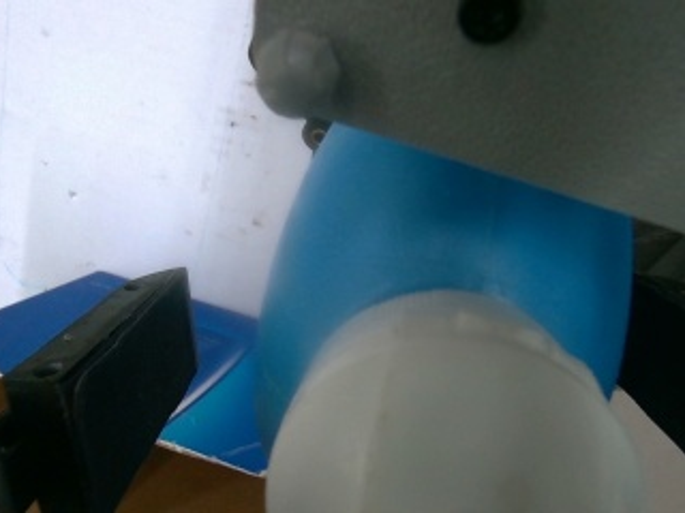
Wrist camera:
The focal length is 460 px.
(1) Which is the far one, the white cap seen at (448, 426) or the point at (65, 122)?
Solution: It's the point at (65, 122).
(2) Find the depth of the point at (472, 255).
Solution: Somewhere near 6.4 cm.
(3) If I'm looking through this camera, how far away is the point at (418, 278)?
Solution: About 6.5 cm.
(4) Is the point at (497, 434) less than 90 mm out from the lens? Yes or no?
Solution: Yes.
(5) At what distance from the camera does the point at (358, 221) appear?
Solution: It's about 7.0 cm away.
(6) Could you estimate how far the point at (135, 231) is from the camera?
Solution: I'd say 38.5 cm.
